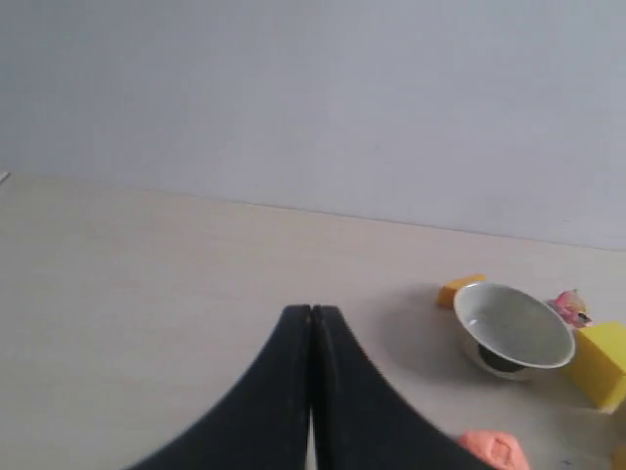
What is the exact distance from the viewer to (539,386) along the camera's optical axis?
1.716ft

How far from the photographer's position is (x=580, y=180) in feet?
2.410

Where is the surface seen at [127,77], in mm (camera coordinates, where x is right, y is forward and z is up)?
(-240, 634, 177)

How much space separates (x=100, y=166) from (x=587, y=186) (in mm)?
731

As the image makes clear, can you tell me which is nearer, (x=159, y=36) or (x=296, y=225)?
(x=159, y=36)

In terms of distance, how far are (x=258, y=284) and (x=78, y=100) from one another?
0.349 meters

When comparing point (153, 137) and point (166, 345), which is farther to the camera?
point (153, 137)

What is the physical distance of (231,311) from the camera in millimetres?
547

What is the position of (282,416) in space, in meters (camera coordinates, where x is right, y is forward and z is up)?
(-0.004, 0.071, -0.030)

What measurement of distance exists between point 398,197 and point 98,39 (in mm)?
466

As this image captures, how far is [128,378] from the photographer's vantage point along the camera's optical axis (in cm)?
45.4

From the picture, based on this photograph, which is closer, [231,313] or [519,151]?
[231,313]

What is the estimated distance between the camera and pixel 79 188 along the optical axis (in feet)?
2.334

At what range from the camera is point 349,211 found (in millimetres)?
759

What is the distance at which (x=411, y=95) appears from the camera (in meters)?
0.653

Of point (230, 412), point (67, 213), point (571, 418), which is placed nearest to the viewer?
point (230, 412)

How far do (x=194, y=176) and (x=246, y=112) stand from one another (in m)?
0.134

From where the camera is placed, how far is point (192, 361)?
0.481 meters

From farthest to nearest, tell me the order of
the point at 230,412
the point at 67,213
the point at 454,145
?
the point at 454,145 > the point at 67,213 > the point at 230,412

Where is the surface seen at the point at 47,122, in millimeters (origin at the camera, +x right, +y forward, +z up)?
(-363, 670, 124)

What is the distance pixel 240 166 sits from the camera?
0.714 metres

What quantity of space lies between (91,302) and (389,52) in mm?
463

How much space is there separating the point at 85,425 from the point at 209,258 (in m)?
0.249
